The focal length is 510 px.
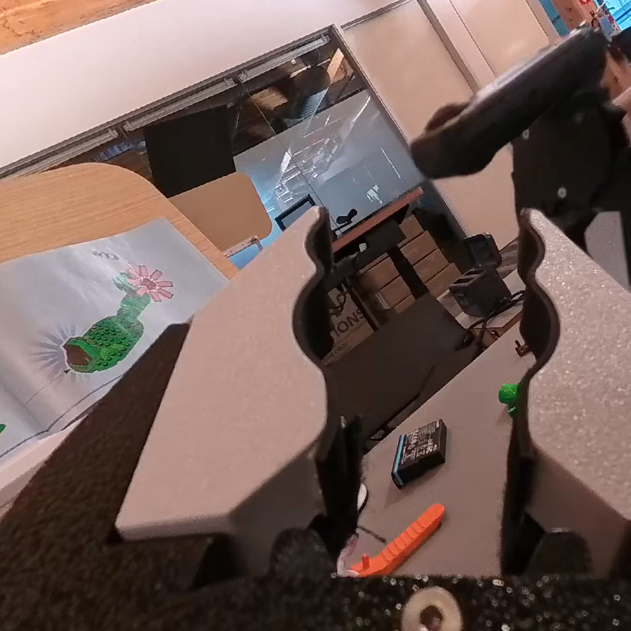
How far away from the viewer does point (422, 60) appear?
4.39 metres

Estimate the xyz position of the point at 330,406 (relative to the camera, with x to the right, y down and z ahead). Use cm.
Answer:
(0.3, 1.3, 8.0)

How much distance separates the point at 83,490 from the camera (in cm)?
7.5

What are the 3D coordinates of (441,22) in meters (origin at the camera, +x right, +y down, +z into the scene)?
(1.164, -2.713, 4.361)

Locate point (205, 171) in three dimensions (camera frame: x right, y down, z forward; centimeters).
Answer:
(-32.2, -45.9, 168.3)

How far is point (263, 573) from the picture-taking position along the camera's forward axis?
0.07 metres

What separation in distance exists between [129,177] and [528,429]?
551 millimetres

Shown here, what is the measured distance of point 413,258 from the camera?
435.1 cm

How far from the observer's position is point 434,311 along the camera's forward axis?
0.64m

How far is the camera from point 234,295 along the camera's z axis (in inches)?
4.12

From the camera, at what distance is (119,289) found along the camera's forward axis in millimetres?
469

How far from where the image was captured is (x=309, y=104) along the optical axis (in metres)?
4.17

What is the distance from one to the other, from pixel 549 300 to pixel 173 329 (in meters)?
0.07

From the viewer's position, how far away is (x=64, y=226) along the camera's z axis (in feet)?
1.63
